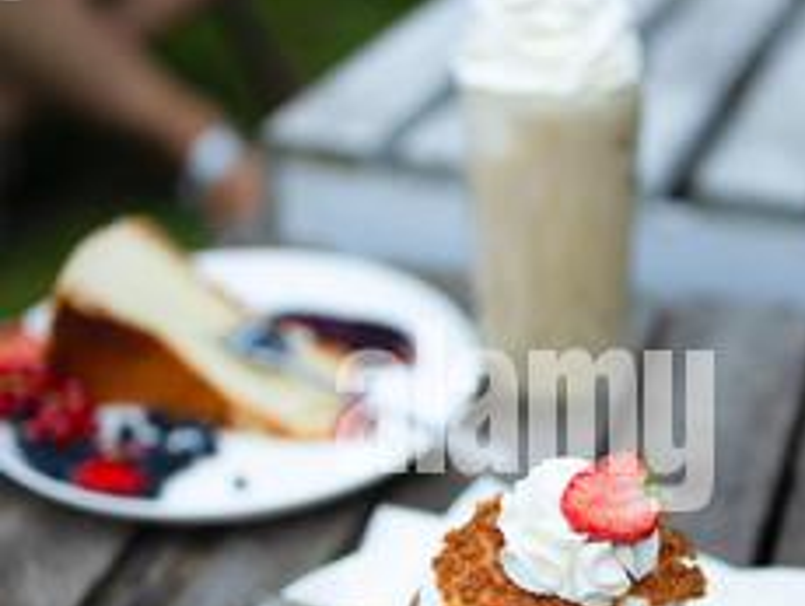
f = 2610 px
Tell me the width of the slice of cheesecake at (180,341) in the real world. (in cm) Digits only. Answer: 5.3
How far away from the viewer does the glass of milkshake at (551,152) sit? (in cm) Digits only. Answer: 101.2
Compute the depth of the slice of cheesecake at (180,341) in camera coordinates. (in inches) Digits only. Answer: 39.8
